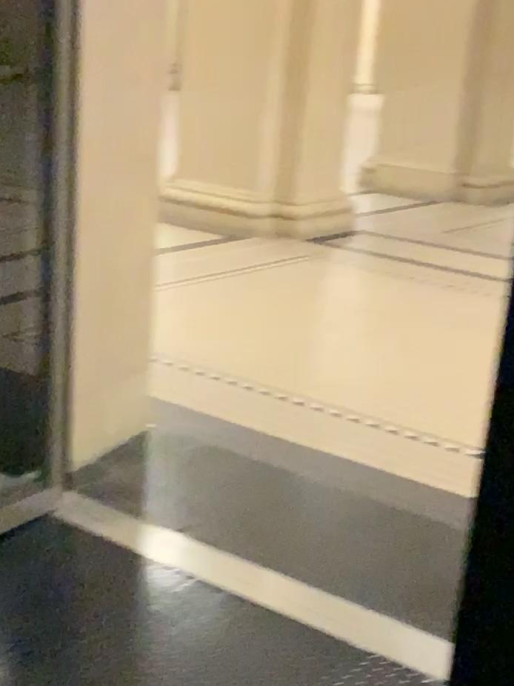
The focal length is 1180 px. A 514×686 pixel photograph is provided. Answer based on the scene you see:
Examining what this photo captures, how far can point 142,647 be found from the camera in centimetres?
264

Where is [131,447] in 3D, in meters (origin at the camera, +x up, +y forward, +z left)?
(-0.33, 3.78, 0.40)

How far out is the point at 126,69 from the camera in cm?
342

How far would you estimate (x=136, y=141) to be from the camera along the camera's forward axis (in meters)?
3.53

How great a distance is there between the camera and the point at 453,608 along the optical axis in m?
2.25

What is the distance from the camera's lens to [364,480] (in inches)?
143

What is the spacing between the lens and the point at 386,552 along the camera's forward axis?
3160 mm

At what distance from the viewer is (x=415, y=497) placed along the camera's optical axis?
139 inches

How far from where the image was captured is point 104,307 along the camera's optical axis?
11.7ft

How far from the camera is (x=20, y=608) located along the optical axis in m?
2.77
